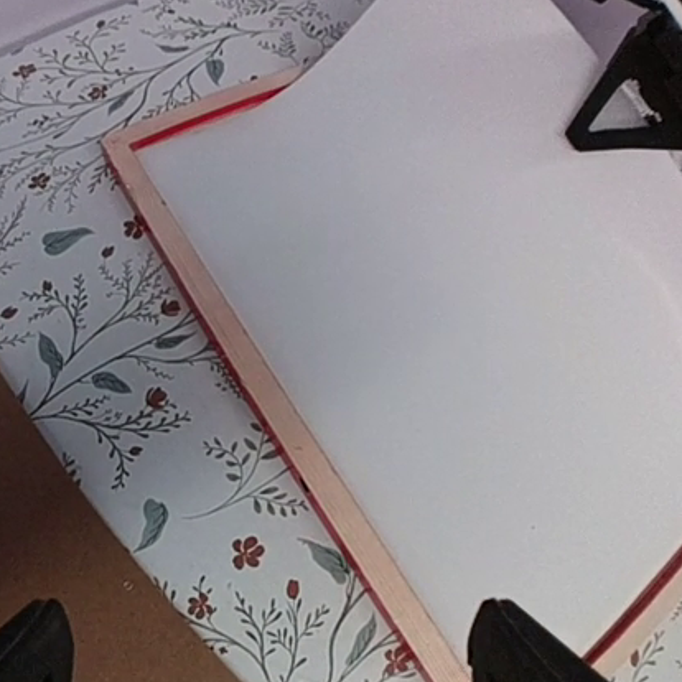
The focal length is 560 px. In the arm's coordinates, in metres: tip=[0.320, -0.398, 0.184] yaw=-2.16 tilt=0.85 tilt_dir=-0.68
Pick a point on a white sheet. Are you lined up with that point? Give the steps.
White sheet: at (503, 322)
Spot straight below the gripper: (238, 597)
Gap right in the picture: about 0.157 m
Gap up in the picture: about 0.152 m
Picture right, in the arm's axes = (cos(yaw), sin(yaw)) = (cos(-2.16), sin(-2.16)) = (-0.556, -0.831)
Picture up, in the arm's axes = (-sin(yaw), cos(yaw)) = (0.831, -0.556)
Move = gap right * picture right + gap up * picture up = 0.157 * (-0.556, -0.831) + 0.152 * (0.831, -0.556) = (0.039, -0.215) m
Target = tip + move = (0.320, -0.398) + (0.039, -0.215) = (0.359, -0.613) m
Distance to move = sqrt(0.039^2 + (-0.215)^2) = 0.219 m
Lined up (within 0.02 m)? 0.219 >= 0.02, so no
